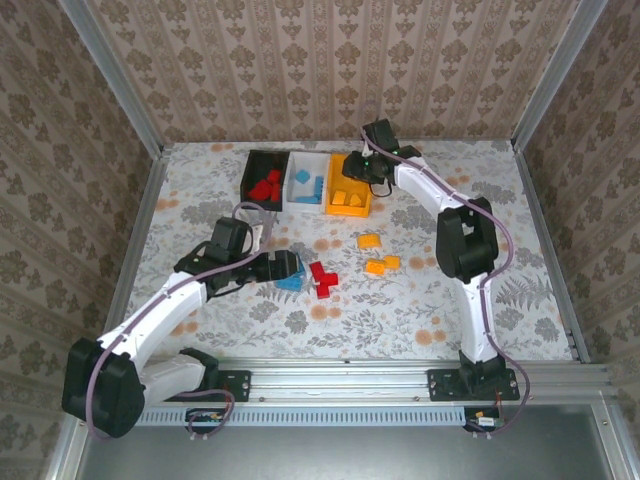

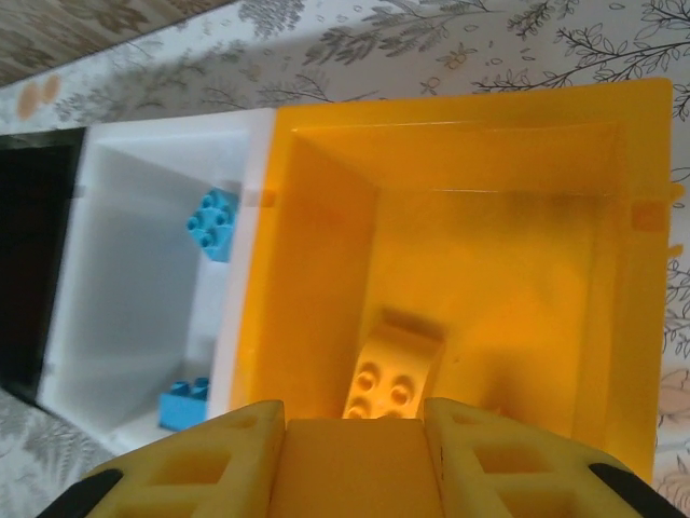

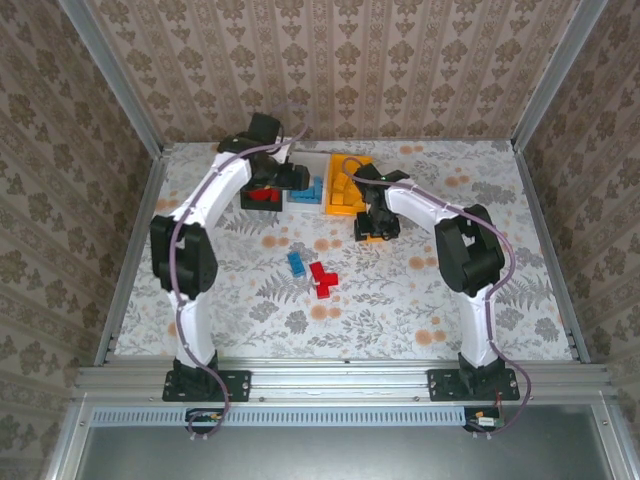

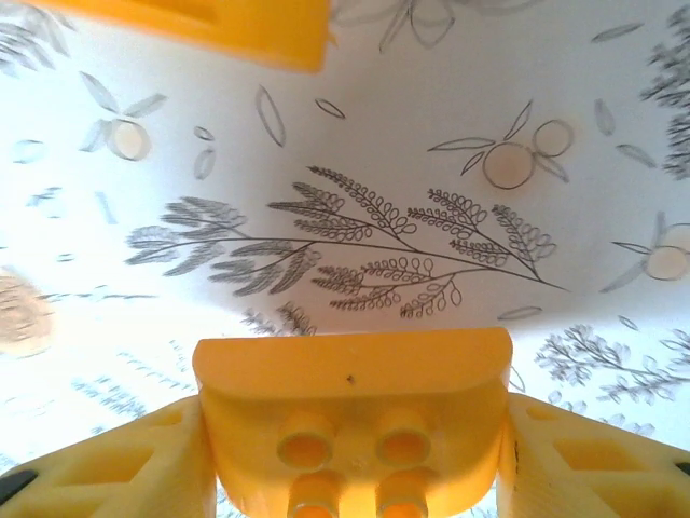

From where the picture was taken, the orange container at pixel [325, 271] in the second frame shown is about 17.9cm away.
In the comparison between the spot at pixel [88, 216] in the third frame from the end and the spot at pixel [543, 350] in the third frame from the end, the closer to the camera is the spot at pixel [543, 350] in the third frame from the end.
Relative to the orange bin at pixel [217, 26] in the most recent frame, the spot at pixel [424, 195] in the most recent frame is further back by 4.0cm.
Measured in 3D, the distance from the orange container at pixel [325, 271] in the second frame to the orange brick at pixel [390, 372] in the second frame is 5.2cm.
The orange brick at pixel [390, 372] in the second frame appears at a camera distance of 18.1cm.
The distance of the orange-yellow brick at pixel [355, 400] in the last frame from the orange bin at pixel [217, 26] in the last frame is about 6.3cm.
